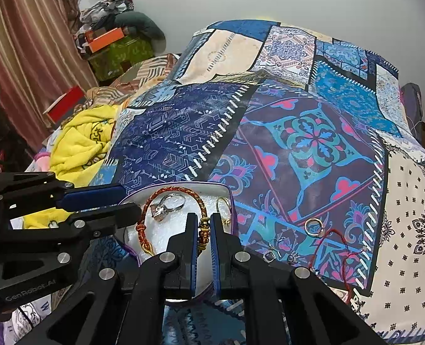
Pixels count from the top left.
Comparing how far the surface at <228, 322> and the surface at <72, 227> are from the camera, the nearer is the surface at <72, 227>.
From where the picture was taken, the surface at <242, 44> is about 0.508 m away.
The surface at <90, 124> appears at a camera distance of 0.426 m.
